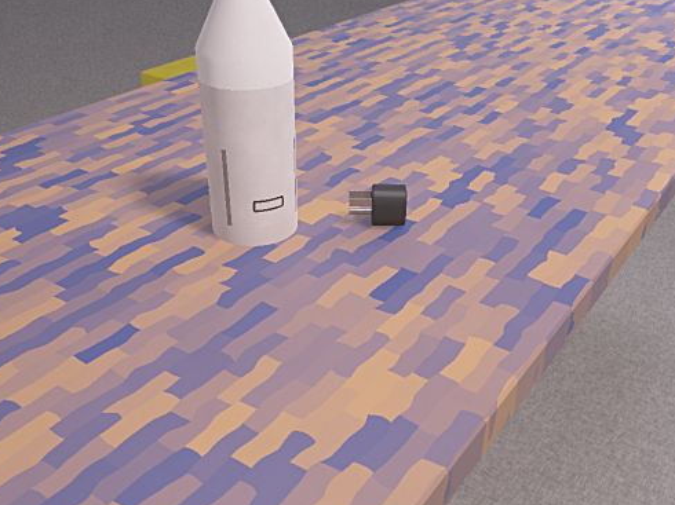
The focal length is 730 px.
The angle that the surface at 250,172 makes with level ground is 90 deg.
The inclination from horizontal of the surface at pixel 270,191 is 90 deg.
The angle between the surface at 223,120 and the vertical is 0 deg.
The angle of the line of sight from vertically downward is 60 deg.
